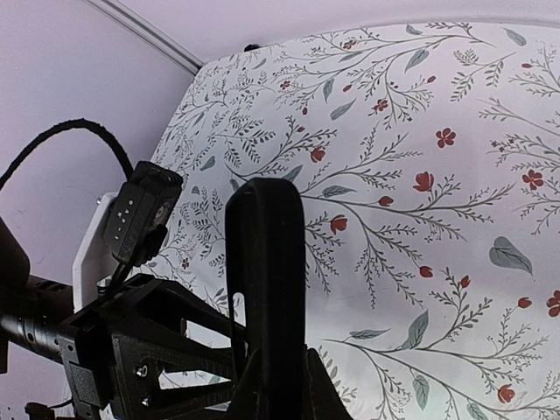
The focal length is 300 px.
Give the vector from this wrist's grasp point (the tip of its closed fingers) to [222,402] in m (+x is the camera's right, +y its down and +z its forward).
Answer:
(-0.033, 0.053, 0.044)

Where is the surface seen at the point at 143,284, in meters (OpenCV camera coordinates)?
(-0.093, 0.051, 0.181)

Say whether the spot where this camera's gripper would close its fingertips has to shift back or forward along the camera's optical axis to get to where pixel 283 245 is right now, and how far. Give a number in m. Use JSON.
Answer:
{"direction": "back", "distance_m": 0.021}

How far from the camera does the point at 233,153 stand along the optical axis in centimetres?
36.0

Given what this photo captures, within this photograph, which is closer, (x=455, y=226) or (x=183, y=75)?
(x=455, y=226)

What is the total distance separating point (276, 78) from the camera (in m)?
0.36

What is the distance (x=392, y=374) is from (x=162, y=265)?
0.32m

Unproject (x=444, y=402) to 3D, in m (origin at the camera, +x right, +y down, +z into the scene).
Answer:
(0.099, 0.118, 0.137)

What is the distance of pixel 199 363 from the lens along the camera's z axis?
13.1 cm

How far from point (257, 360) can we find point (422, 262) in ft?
0.47

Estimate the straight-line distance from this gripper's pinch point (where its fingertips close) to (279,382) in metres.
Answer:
0.03

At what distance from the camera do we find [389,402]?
0.517ft

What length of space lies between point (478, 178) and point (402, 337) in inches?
4.66

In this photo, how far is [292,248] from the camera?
0.07 metres

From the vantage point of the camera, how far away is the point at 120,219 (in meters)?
0.14

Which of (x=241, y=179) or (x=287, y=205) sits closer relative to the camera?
(x=287, y=205)

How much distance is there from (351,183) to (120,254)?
17.8 cm

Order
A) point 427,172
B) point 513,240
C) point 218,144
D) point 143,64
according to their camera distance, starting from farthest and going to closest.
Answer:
point 143,64
point 218,144
point 427,172
point 513,240

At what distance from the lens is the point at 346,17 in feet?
1.04

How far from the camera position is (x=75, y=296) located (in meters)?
0.14

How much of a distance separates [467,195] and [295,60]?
27.6 cm

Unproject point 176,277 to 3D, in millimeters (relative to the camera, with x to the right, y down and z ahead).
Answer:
(-130, 85, 346)

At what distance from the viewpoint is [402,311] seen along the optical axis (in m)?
0.18

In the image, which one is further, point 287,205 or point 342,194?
point 342,194

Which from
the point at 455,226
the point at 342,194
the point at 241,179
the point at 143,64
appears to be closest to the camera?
the point at 455,226

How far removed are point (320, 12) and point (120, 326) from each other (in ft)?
1.30

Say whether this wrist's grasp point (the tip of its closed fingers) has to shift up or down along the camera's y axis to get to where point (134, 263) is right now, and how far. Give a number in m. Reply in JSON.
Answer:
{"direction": "up", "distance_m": 0.023}
